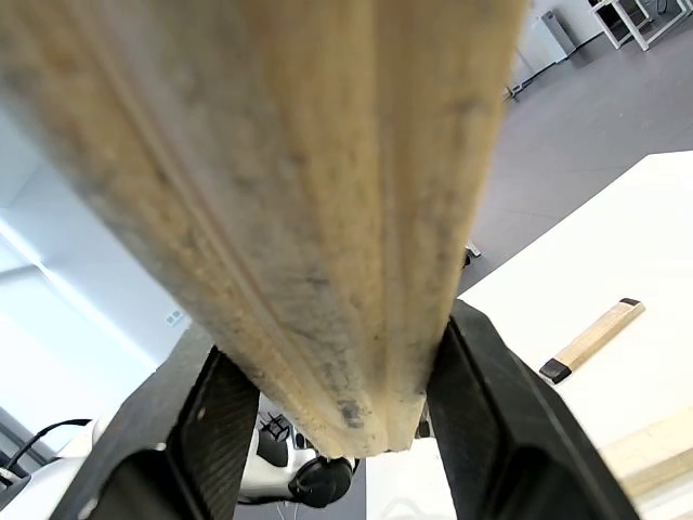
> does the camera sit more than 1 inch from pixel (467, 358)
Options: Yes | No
Yes
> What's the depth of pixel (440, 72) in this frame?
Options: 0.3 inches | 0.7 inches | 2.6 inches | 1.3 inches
1.3 inches
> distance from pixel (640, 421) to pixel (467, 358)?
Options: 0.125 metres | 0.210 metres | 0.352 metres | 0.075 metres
0.352 metres
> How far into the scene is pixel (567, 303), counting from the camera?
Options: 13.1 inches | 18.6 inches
18.6 inches
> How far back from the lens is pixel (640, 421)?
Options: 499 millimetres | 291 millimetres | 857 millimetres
291 millimetres
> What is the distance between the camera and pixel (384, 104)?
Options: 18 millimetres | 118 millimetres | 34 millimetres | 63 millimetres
34 millimetres
